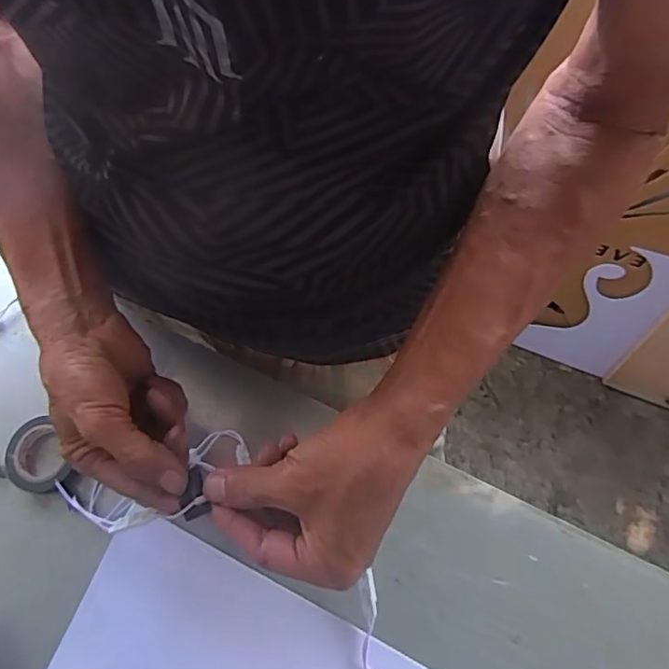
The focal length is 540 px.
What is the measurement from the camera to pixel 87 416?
0.313 metres

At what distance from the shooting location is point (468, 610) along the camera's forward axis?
0.444 metres

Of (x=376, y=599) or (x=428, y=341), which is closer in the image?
(x=428, y=341)

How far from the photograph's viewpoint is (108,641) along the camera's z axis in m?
0.402

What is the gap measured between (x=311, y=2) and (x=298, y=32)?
0.016 m

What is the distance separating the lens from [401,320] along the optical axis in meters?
0.462

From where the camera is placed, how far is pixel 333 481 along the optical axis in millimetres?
303

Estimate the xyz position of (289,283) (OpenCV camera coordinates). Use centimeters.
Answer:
(-2.8, -3.2, 31.1)

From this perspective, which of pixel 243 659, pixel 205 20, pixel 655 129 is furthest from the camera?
pixel 243 659

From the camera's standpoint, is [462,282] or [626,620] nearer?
[462,282]

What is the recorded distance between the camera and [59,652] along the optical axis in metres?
0.398

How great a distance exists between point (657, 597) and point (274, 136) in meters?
0.429

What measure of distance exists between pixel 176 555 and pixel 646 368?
1.151 metres

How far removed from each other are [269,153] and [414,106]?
0.247 ft

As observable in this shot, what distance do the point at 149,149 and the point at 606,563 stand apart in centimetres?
44.0

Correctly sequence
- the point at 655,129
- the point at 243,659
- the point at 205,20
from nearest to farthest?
the point at 205,20 → the point at 655,129 → the point at 243,659

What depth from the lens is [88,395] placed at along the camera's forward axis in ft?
1.025

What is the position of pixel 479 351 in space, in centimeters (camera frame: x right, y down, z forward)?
(7.5, 0.5, 31.1)

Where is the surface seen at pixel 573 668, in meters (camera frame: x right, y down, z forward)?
(0.156, 0.221, 0.441)

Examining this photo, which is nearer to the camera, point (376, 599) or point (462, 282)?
point (462, 282)

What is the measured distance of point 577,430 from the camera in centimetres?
129.8

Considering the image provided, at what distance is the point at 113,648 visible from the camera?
401 mm

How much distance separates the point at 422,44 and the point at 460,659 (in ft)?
1.322
